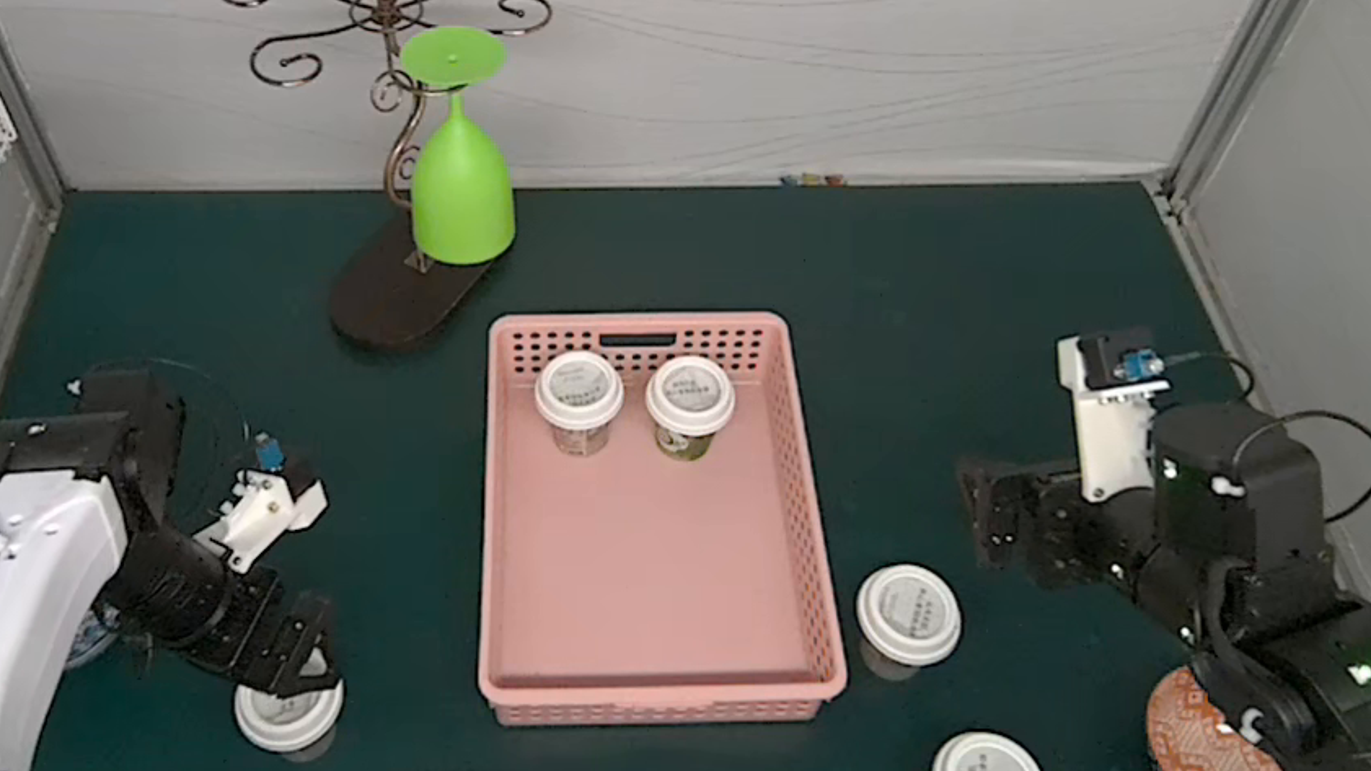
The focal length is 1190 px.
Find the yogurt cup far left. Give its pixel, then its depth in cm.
(581, 392), 99.2 cm
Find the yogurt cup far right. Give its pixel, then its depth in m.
(690, 396), 0.997 m
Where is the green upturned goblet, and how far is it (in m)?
(455, 219), 0.931 m
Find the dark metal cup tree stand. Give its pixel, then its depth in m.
(395, 295), 1.125 m
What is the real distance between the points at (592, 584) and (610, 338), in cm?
21.2
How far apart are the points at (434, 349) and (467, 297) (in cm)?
6.1
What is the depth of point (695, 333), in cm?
103.7
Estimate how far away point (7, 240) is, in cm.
121.8
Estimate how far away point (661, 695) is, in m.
0.82
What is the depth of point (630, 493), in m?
1.01
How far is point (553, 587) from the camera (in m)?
0.95
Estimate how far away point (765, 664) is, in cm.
91.3
